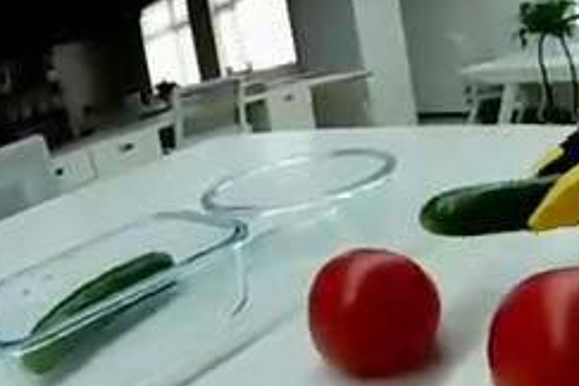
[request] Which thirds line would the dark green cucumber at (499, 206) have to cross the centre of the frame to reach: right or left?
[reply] Left.
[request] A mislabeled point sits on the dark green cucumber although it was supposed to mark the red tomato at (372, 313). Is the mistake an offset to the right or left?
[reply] Right.
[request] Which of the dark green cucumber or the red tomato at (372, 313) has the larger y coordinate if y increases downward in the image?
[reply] The red tomato.
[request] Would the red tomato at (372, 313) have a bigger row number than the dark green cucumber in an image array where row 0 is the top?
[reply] Yes.
